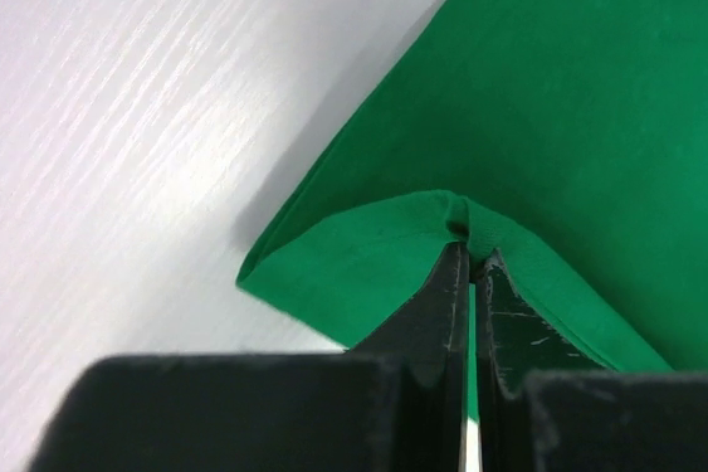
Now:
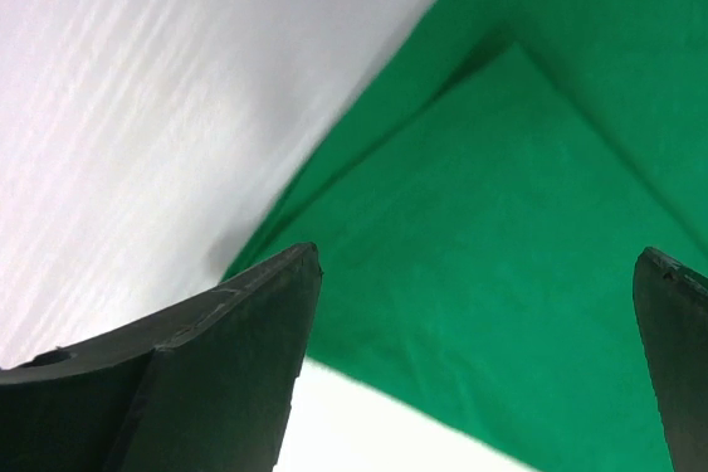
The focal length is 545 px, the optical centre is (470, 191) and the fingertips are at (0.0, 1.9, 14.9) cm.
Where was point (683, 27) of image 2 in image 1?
[656, 23]
